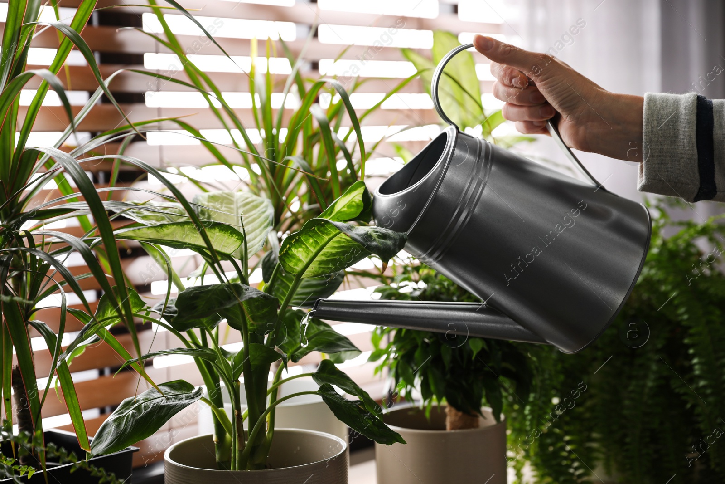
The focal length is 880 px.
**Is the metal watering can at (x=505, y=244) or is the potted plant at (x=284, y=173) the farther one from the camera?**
the potted plant

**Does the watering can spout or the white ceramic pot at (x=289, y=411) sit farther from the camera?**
the white ceramic pot

